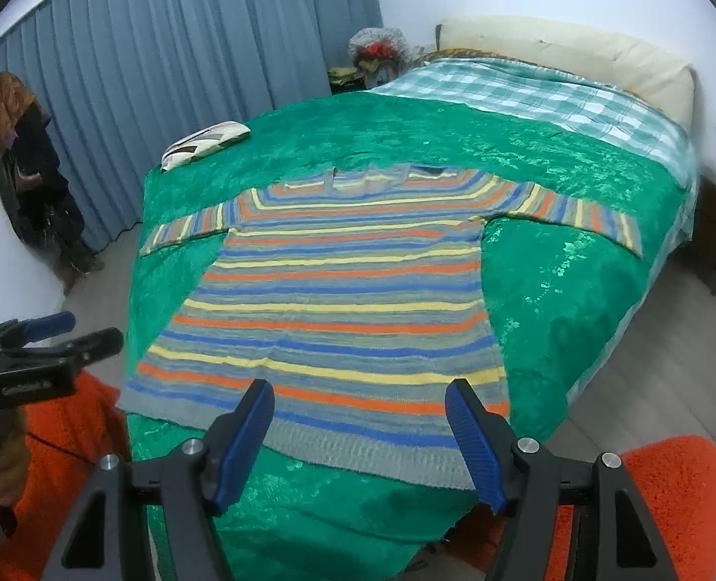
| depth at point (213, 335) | 318 mm. |
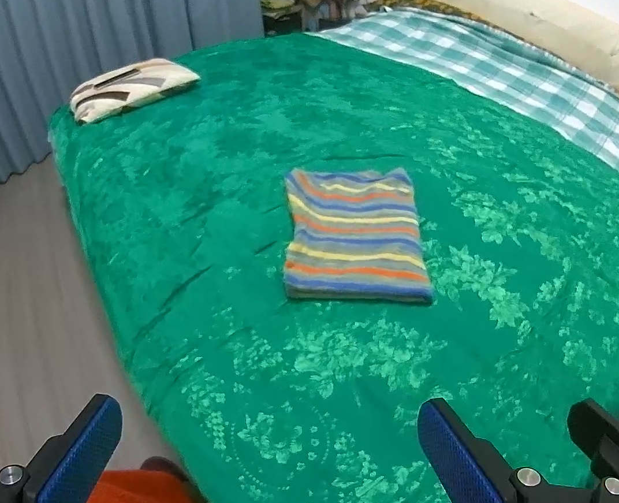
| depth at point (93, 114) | 839 mm. |
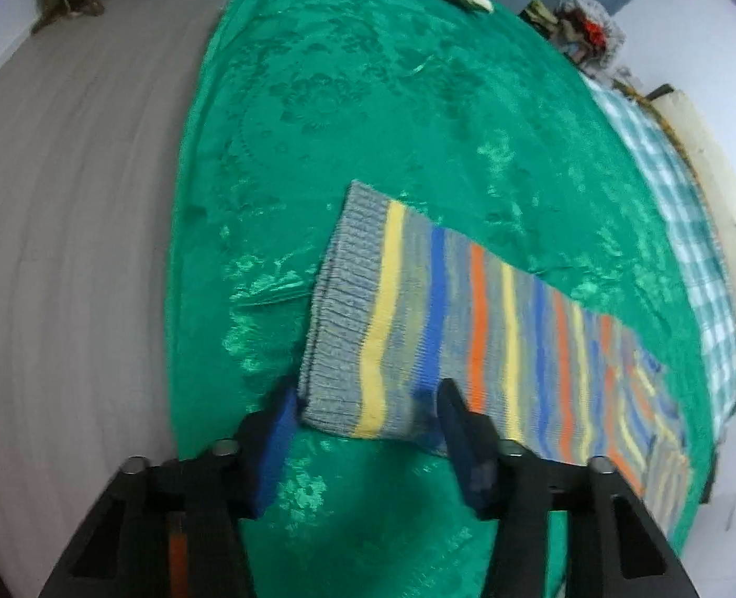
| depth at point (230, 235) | 122 mm. |
